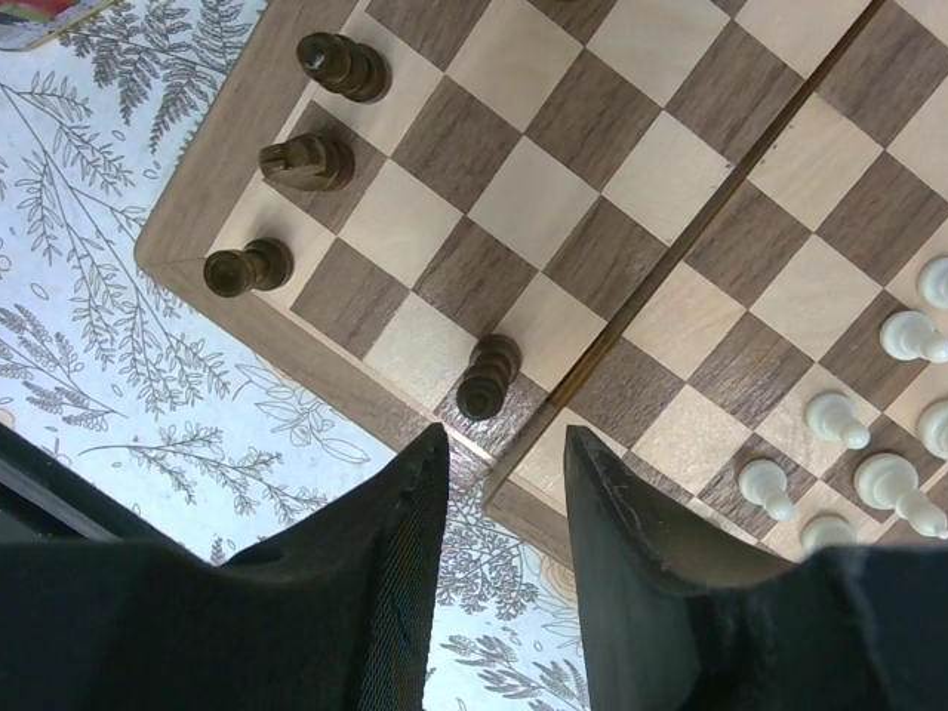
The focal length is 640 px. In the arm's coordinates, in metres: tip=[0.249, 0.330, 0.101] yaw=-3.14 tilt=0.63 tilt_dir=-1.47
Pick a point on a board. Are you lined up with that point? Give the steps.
Board: pixel (668, 181)
Going straight down, the gripper lands at: (523, 371)
Offset right in the picture ≈ 0.045 m
Offset up in the picture ≈ 0.060 m
Picture right, in the arm's axes = (cos(yaw), sin(yaw)) = (cos(-3.14), sin(-3.14)) = (-1.000, -0.002)
Picture up, in the arm's axes = (-sin(yaw), cos(yaw)) = (0.002, -1.000)
Move = offset right × picture right + offset up × picture up = 0.045 × (-1.000, -0.002) + 0.060 × (0.002, -1.000) = (-0.045, -0.060) m
Target = tip + move = (0.249, 0.330) + (-0.045, -0.060) = (0.204, 0.270) m
Length of the move = √((-0.045)² + (-0.060)²) = 0.075 m
Lined up (within 0.02 m)? 0.075 ≥ 0.02, so no
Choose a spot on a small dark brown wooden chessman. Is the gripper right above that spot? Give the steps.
Small dark brown wooden chessman: pixel (254, 267)
Going straight down, the gripper lands at: (523, 371)
Offset right in the picture ≈ -0.078 m
Offset up in the picture ≈ 0.036 m
Picture right, in the arm's axes = (cos(yaw), sin(yaw)) = (cos(-3.14), sin(-3.14)) = (-1.000, -0.002)
Picture up, in the arm's axes = (-sin(yaw), cos(yaw)) = (0.002, -1.000)
Move = offset right × picture right + offset up × picture up = -0.078 × (-1.000, -0.002) + 0.036 × (0.002, -1.000) = (0.078, -0.036) m
Target = tip + move = (0.249, 0.330) + (0.078, -0.036) = (0.327, 0.294) m
Length of the move = √(0.078² + (-0.036)²) = 0.086 m
Lined up (within 0.02 m)? 0.086 ≥ 0.02, so no
